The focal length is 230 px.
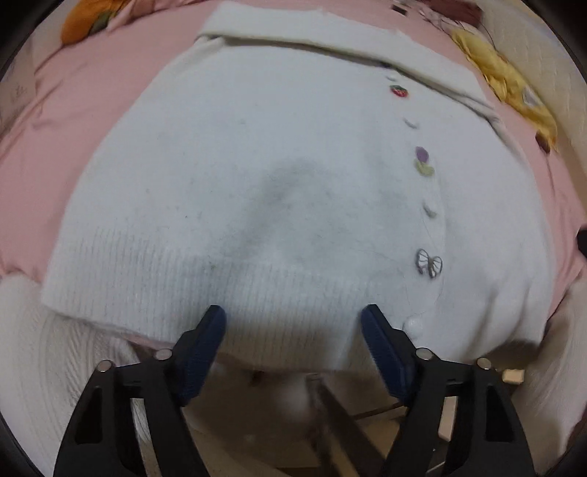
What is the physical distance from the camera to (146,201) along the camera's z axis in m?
0.108

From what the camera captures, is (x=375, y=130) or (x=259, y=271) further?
(x=375, y=130)

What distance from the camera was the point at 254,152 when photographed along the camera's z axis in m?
0.125

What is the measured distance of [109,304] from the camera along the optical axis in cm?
9.0

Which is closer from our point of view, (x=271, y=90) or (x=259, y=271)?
(x=259, y=271)

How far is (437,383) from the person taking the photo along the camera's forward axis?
0.052 metres

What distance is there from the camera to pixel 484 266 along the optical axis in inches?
4.94

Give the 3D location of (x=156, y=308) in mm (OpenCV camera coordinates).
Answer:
(-68, 29, 96)

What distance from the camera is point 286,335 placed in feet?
0.336

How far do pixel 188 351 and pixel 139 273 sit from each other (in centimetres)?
5.6

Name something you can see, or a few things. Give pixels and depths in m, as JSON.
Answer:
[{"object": "ribbed hem", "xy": [154, 279], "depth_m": 0.099}]

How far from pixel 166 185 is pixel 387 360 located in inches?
5.57

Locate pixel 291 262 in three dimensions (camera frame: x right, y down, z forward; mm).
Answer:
(-1, 7, 111)

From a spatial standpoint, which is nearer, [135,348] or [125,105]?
[135,348]

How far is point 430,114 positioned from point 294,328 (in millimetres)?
230

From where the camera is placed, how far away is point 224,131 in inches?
5.04

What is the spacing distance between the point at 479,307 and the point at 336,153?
5.88 inches

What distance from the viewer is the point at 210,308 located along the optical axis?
96mm
